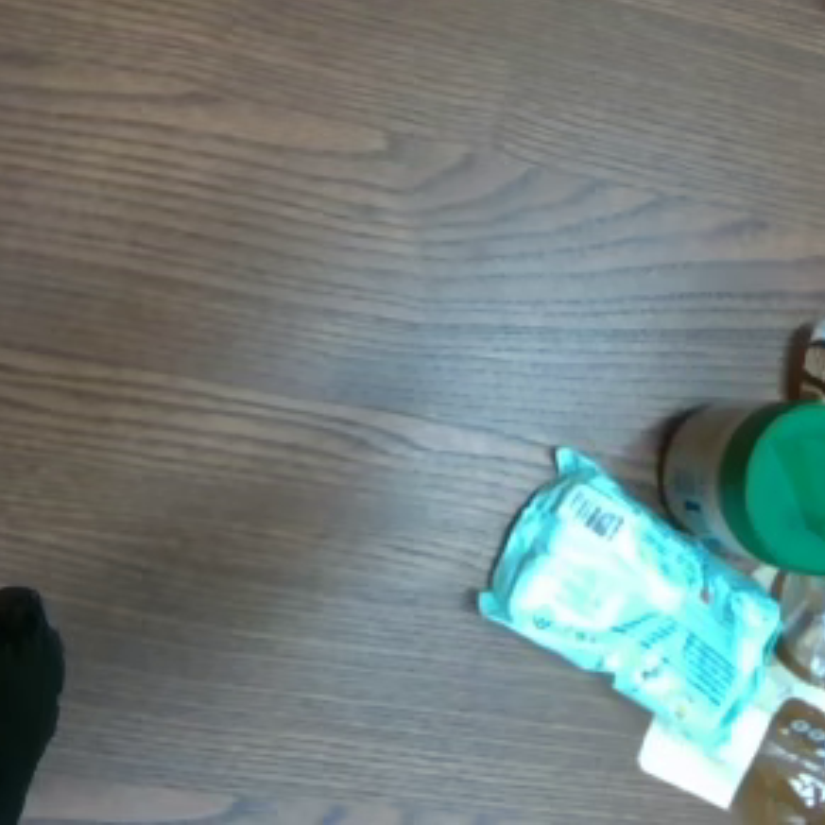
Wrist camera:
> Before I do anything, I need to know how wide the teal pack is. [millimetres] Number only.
68
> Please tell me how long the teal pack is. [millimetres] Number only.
121
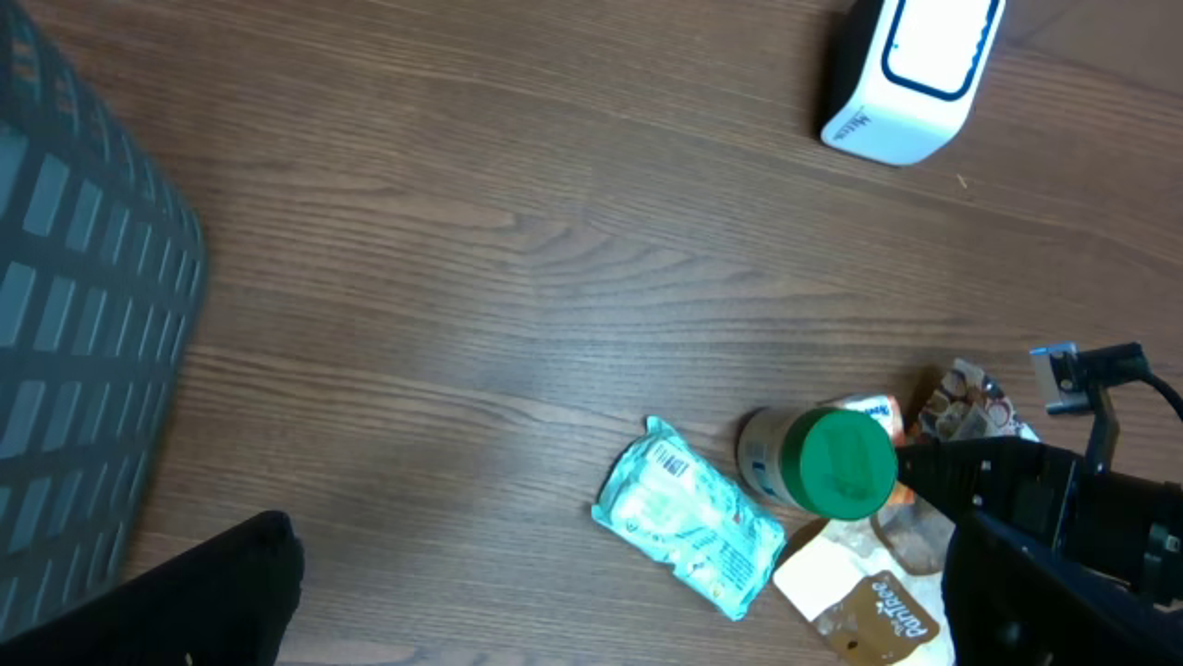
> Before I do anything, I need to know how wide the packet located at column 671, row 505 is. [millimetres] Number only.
70
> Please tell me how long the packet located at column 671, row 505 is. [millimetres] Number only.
120
